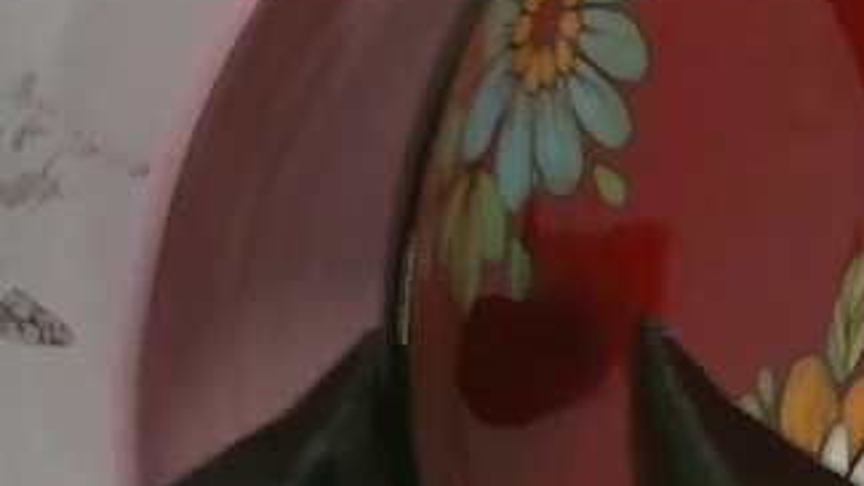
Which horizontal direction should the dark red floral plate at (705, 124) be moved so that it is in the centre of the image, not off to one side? left
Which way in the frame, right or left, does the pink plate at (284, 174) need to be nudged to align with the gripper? right
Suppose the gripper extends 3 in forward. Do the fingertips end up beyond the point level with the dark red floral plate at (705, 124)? yes
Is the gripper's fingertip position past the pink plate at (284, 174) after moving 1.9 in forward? yes
